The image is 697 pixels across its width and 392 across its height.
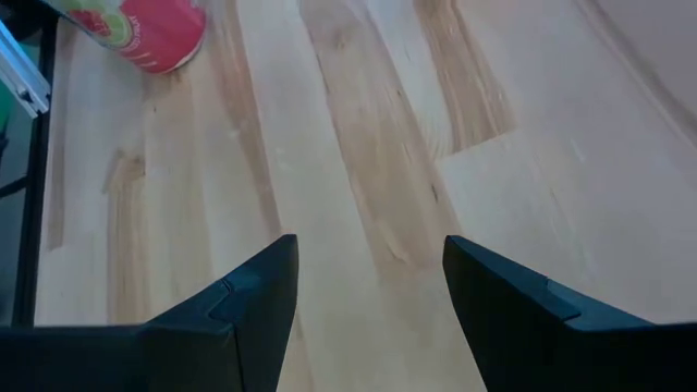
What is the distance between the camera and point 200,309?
0.063 metres

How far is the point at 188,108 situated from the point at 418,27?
16.1cm

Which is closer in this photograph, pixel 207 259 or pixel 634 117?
pixel 634 117

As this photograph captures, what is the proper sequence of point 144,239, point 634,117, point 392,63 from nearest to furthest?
point 634,117 → point 392,63 → point 144,239

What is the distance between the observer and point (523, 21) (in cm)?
18.4

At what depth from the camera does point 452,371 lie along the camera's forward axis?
5.81 inches

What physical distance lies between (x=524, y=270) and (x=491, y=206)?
87mm

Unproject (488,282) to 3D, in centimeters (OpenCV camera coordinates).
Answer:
(3.2, 2.0, 8.1)

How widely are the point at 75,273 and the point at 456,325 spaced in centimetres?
24.2

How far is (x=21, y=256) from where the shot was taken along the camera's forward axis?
25.7 cm

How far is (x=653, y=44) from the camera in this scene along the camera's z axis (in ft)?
0.525

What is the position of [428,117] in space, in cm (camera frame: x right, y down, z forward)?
(4.2, -4.0, 18.5)

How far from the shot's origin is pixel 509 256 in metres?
0.154

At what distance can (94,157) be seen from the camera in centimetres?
26.4

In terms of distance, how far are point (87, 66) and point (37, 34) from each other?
3.88 inches

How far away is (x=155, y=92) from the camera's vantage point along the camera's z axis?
264 mm

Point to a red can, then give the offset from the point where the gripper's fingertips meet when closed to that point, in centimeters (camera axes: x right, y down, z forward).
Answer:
[142, 27], offset (-13.8, -12.2, 10.9)

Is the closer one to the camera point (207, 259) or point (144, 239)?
point (207, 259)
